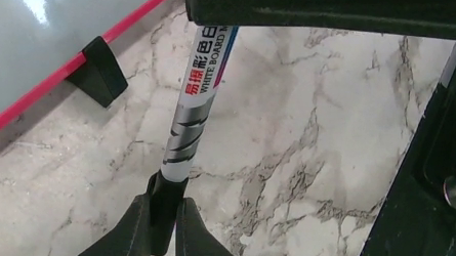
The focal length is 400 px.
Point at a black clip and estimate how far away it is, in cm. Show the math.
Position in the image: (96, 72)
Opposite edges: (85, 60), (119, 94)
Size in pixels = √((119 − 85)² + (94 − 60)²) = 48 px
Physical size ≈ 2.4 cm
Distance from the camera = focal length × physical size / size in pixels = 400 × 2.4 / 48 = 20.0 cm
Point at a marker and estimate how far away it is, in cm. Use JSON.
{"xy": [191, 110], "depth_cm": 12.2}
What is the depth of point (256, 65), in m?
0.283
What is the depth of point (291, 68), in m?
0.296
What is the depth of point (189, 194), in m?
0.234
